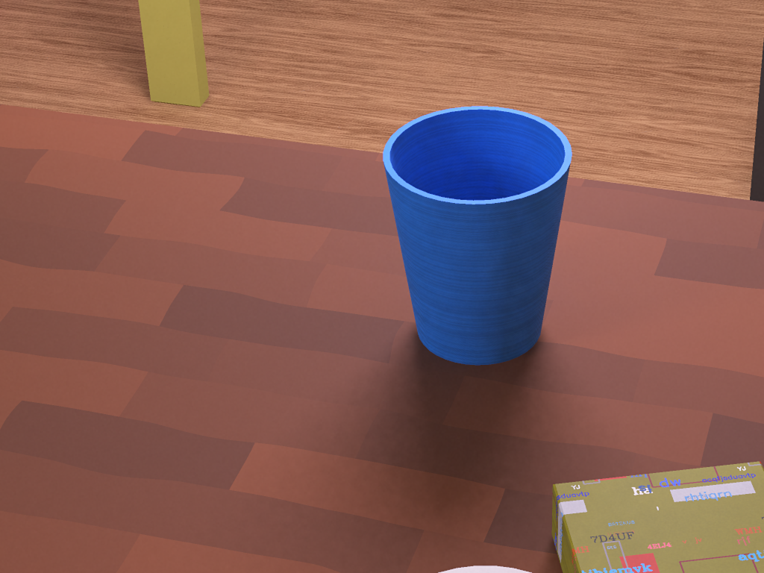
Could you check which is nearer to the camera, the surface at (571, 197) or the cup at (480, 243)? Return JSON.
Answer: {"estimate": "cup at (480, 243)"}
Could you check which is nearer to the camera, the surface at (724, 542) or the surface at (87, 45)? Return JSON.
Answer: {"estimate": "surface at (724, 542)"}
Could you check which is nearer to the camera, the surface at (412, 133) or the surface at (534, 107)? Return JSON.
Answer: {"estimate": "surface at (412, 133)"}
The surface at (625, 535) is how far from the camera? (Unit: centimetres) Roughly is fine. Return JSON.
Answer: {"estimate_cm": 73}
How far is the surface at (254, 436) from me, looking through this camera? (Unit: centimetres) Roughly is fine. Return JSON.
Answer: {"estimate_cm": 83}
